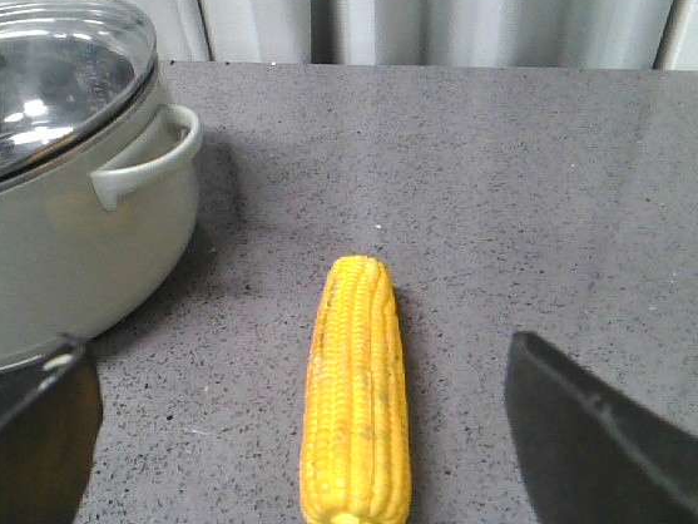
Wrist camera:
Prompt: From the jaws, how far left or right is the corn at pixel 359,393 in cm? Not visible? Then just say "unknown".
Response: 2.8 centimeters to the right

